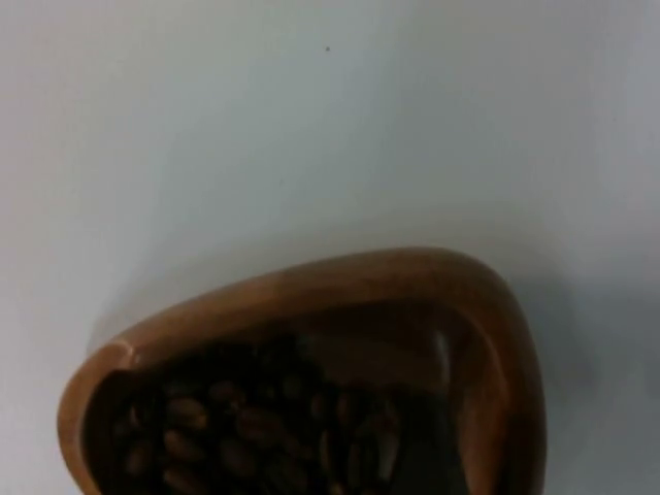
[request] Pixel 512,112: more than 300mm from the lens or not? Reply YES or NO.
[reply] NO
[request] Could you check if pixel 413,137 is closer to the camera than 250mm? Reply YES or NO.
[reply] YES
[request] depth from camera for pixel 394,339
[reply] 126mm
